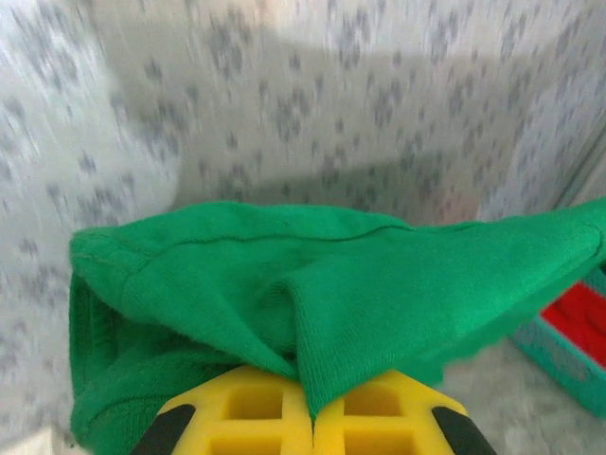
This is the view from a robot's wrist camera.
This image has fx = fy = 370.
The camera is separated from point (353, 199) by 466 mm.
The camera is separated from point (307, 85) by 340 mm.
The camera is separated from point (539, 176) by 696 mm.
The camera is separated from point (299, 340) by 76 mm.
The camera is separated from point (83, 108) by 262 mm.
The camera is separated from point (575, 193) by 765 mm.
